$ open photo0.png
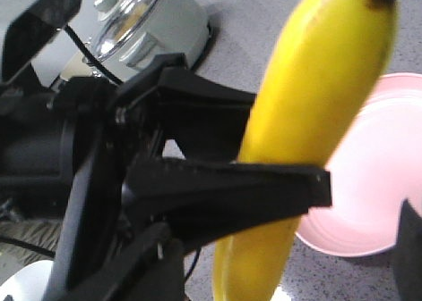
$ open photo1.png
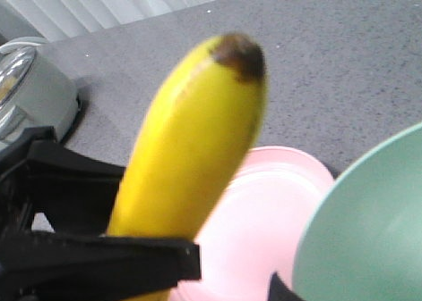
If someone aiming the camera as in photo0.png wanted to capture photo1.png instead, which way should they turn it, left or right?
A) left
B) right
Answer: B
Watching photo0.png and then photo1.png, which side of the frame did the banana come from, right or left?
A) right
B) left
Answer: A
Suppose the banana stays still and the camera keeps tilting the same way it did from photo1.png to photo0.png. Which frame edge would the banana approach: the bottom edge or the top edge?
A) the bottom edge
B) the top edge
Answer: B
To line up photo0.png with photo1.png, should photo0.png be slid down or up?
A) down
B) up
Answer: A
